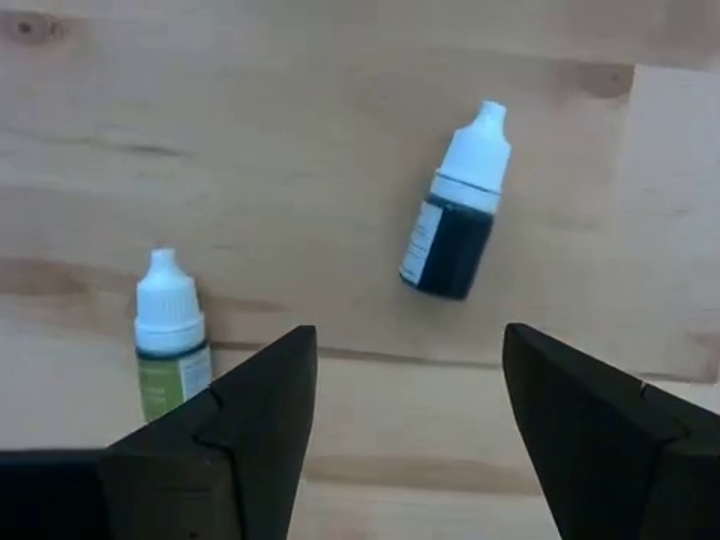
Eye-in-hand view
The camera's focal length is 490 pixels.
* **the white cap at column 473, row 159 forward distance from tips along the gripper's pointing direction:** 21 mm
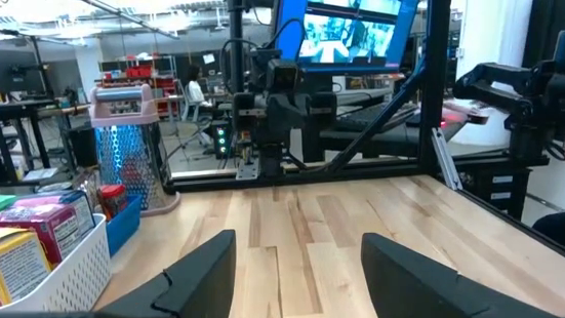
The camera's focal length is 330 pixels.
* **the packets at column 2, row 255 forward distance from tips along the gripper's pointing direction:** 141 mm
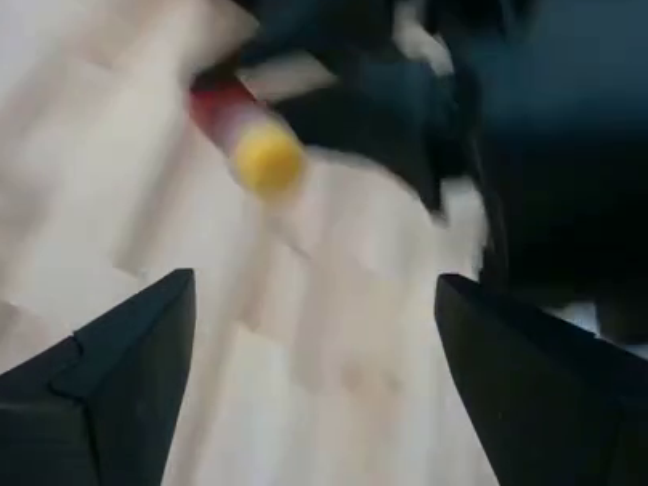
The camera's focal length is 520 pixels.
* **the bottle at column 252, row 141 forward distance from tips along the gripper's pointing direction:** 24 mm
